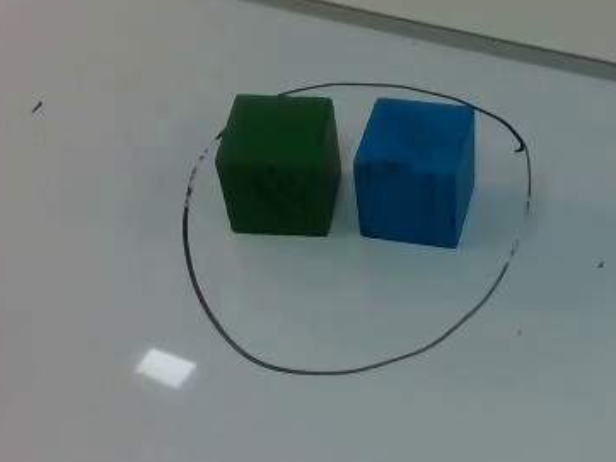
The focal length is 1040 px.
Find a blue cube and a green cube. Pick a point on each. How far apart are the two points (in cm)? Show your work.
Blue cube: at (417, 171), depth ≈ 46.8 cm
Green cube: at (280, 164), depth ≈ 47.4 cm
Difference in the image plane ≈ 6.2 cm
Depth difference = 47.4 - 46.8 = 0.6 cm
Straight-line distance = √(difference in the image plane² + depth difference²) = √(6.2² + 0.6²) = 6.2 cm
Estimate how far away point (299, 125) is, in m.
0.490
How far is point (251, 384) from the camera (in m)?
0.453
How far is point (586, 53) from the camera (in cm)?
61.4
